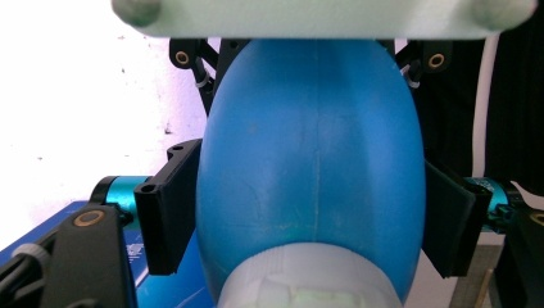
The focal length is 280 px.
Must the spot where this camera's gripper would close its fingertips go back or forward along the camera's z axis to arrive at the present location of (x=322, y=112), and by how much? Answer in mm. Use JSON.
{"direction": "back", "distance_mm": 50}

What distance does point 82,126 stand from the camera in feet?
1.003

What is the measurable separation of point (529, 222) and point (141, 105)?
0.315 m

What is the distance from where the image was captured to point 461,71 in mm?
344

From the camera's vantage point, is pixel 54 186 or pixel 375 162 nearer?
pixel 375 162

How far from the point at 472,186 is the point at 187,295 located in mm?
186

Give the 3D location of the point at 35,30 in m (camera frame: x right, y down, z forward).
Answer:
(-0.234, -0.122, 0.273)

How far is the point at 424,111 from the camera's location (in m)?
0.362

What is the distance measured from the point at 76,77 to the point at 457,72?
0.439m

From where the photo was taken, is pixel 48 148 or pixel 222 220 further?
pixel 48 148

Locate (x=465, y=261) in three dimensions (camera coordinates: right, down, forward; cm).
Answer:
(5.5, 3.1, 7.9)

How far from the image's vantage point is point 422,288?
4.172ft

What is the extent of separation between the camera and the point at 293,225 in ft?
0.198

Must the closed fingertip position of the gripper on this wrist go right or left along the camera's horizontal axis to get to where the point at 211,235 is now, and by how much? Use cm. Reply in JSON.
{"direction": "left", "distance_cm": 2.4}

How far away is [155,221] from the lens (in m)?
0.076

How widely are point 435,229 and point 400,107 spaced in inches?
1.73

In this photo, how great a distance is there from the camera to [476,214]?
7.4 centimetres

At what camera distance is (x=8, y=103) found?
0.975 ft

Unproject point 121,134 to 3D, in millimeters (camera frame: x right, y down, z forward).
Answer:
(-168, -22, 309)

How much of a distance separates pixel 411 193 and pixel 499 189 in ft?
0.124

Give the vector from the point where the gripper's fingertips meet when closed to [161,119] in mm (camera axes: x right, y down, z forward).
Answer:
(-131, -45, 190)

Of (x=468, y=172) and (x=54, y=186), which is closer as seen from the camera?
(x=54, y=186)

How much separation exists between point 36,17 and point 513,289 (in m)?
0.390

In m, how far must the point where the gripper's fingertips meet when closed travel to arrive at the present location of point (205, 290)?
0.135

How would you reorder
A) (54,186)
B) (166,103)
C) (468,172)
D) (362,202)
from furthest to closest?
1. (468,172)
2. (54,186)
3. (166,103)
4. (362,202)

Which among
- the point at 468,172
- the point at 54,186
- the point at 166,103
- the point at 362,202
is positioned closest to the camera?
the point at 362,202

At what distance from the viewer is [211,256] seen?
0.067 m
